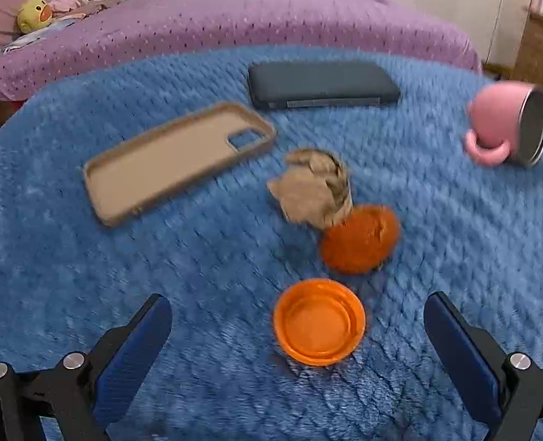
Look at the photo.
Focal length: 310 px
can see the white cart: False.
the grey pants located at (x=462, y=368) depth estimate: Not in the image.
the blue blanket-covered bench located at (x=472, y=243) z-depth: 170 millimeters.
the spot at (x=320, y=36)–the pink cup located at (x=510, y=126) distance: 760 millimeters.
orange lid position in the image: (x=319, y=321)
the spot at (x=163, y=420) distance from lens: 108 millimeters.
